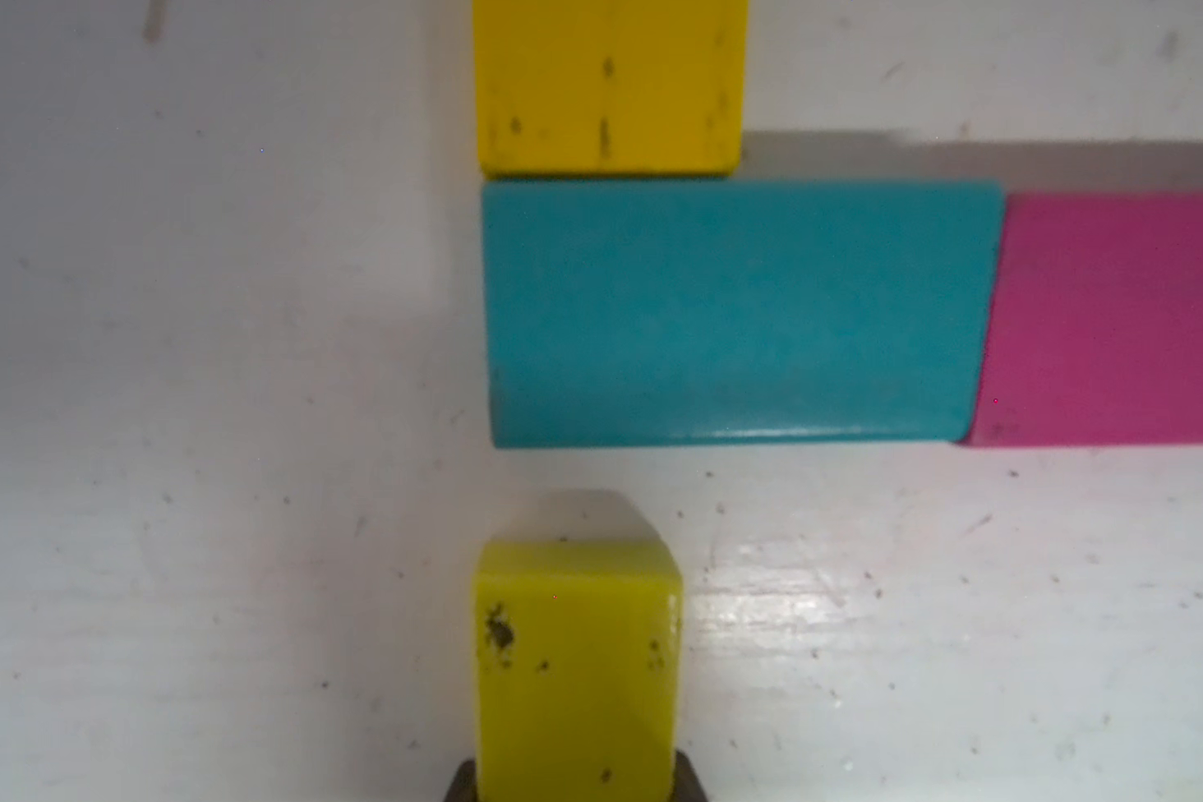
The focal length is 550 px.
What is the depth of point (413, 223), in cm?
7.2
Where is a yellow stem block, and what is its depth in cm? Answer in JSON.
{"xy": [607, 78], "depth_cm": 5.8}
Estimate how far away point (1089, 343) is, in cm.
6.4
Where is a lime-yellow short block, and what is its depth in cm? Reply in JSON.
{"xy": [577, 652], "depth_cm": 7.2}
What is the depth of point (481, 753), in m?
0.07
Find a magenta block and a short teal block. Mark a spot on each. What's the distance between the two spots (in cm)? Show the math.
Magenta block: at (1174, 319), depth ≈ 6.3 cm
Short teal block: at (730, 315), depth ≈ 6.2 cm
Gap across the image ≈ 5.1 cm
Depth gap = 6.3 - 6.2 = 0.1 cm
Straight-line distance = sqrt(gap across the image^2 + depth gap^2) = sqrt(5.1^2 + 0.1^2) = 5.1 cm
